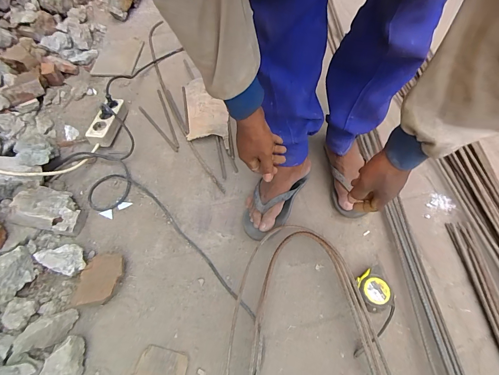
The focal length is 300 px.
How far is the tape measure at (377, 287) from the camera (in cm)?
60.1
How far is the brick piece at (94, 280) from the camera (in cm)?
63.5
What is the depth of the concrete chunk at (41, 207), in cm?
71.6
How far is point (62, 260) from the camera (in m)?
0.64
